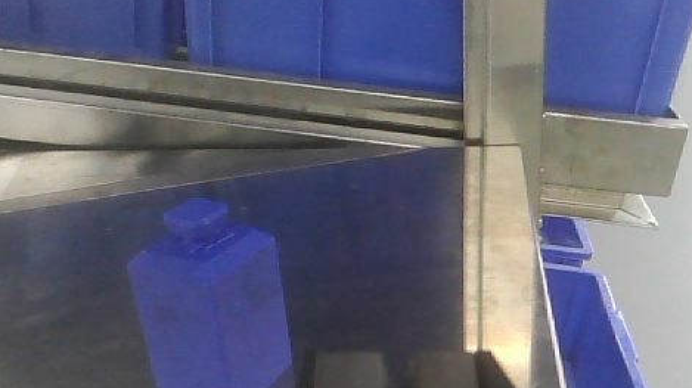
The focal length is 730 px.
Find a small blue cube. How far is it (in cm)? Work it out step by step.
Pixel: (208, 282)
Opposite edges: (142, 322), (282, 294)
Size in the image = √((282 - 142)² + (322 - 294)²) = 143 px
Real size ≈ 6.0 cm
Distance from the camera = focal length × real size / size in the image = 730 × 6.0 / 143 = 30.6 cm
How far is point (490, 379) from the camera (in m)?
0.105
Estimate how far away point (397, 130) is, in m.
0.637
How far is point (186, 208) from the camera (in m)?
0.305
